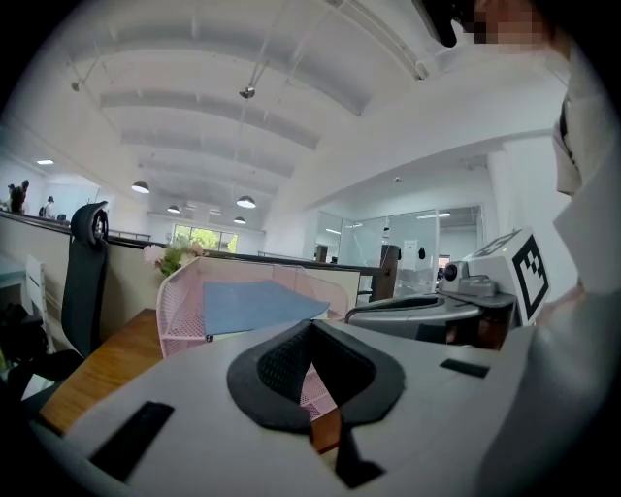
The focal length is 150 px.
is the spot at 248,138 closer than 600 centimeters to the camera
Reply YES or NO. YES
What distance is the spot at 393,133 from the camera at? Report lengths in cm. 146 centimeters
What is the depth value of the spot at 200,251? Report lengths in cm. 45 centimeters
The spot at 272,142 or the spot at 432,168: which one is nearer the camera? the spot at 432,168
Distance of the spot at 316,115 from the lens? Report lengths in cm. 215 centimeters
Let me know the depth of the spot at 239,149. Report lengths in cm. 313 centimeters
